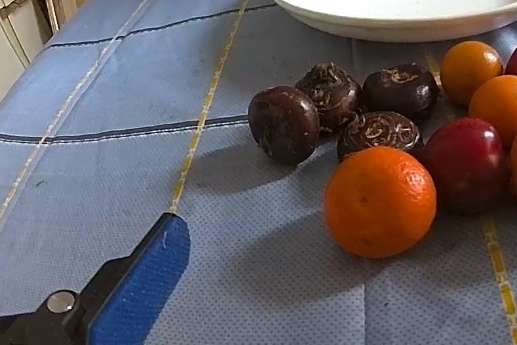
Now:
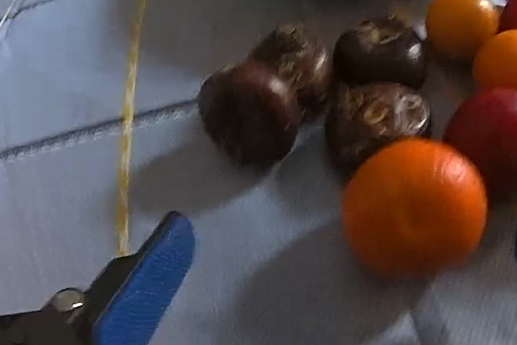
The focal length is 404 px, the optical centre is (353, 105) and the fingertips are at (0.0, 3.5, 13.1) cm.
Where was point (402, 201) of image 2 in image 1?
[363, 195]
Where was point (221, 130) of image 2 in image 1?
[260, 134]
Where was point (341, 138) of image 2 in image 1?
[346, 148]
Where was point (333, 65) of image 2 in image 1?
[359, 97]
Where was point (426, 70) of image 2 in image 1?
[434, 108]
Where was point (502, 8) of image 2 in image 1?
[508, 58]
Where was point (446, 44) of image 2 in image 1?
[455, 88]
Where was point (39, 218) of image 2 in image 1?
[115, 182]
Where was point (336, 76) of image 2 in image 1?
[358, 105]
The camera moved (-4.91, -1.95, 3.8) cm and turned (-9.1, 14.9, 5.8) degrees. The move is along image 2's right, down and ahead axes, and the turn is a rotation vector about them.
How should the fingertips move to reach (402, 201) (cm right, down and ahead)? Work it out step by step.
Match in image 1: (363, 195)
Lens distortion: small
Corrected for the turn = (363, 195) rotated by (9.1, -14.9, -5.8) degrees = (263, 134)
Parallax in x = 263 - 402 = -139 px
Pixels from centre = 263 - 353 = -90 px
Depth = (focal length × move right - pixels from centre × move ahead) / parallax = (404 × (-4.91) - (-90) × 3.8) / (-139) = (-1983.64 - (-342)) / (-139) = -1641.64 / (-139) = 11.8 cm
Right of the camera = (x - centre x) × depth / focal length = (402 - 353) × 11.8 / 404 = 1.4 cm
Down from the camera = (y - centre y) × depth / focal length = (201 - 105) × 11.8 / 404 = 2.8 cm
Offset = (right, down, depth) - fingertips = (1.4, 2.8, 11.8) - (0.0, 3.5, 13.1) = (1.4, -0.7, -1.3) cm
Is that point where the fingertips would close? yes
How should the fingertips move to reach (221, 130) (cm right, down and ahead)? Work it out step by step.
Match in image 1: (260, 134)
Lens distortion: small
Corrected for the turn = (260, 134) rotated by (9.1, -14.9, -5.8) degrees = (140, 85)
Parallax in x = 140 - 221 = -81 px
Pixels from centre = 140 - 353 = -213 px
Depth = (focal length × move right - pixels from centre × move ahead) / parallax = (404 × (-4.91) - (-213) × 3.8) / (-81) = (-1983.64 - (-809.4)) / (-81) = -1174.24 / (-81) = 14.5 cm
Right of the camera ≈ -4.9 cm
Down from the camera ≈ 0.9 cm
Offset = (right, down, depth) - fingertips = (-4.9, 0.9, 14.5) - (0.0, 3.5, 13.1) = (-4.9, -2.6, 1.4) cm
Is that point where the fingertips would close? no
